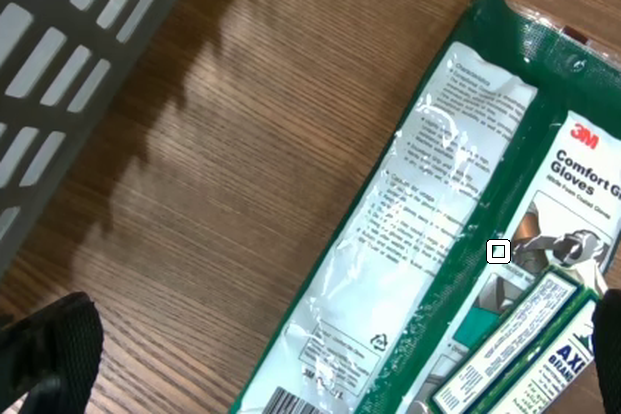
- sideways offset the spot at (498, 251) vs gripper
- right by 7.3 cm
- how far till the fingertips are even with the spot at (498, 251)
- 11.9 cm
